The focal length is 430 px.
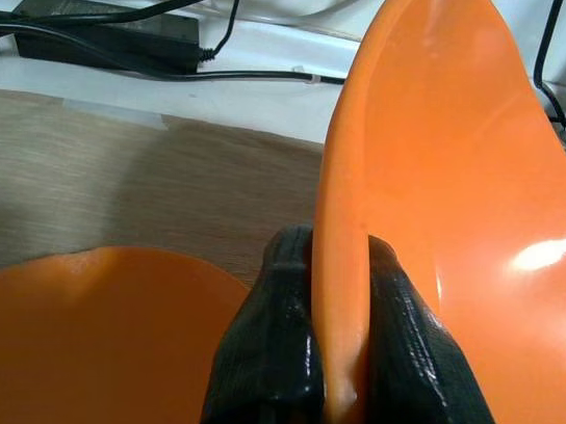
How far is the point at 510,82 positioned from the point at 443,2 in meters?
0.072

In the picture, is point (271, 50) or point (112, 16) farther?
point (271, 50)

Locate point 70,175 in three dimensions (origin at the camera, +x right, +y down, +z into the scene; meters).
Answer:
(-0.119, -0.021, 0.234)

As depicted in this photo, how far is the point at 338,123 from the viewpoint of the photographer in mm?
69

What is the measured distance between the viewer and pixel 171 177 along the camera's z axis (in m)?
0.254

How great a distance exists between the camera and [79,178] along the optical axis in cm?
23.4

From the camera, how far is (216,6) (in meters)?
0.357

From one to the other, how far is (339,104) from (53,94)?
0.288 meters

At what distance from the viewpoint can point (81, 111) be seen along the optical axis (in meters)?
0.284

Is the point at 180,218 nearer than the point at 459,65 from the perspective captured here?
No

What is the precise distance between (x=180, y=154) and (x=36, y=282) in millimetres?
125

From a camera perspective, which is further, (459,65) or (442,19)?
(459,65)

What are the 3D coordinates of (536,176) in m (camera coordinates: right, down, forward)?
(0.120, -0.017, 0.196)

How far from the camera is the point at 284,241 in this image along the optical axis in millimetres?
78

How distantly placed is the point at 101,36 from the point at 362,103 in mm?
317

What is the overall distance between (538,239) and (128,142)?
0.242 meters

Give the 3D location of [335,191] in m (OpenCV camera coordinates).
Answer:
(0.008, -0.003, 0.066)

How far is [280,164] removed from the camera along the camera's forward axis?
0.942ft

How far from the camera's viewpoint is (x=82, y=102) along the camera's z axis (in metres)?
0.292

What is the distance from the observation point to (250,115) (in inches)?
13.07

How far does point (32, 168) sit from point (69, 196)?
0.030m

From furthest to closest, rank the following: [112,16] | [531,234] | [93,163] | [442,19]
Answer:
[112,16] > [93,163] > [531,234] > [442,19]

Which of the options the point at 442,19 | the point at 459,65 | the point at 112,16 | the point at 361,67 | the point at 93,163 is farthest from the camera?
the point at 112,16
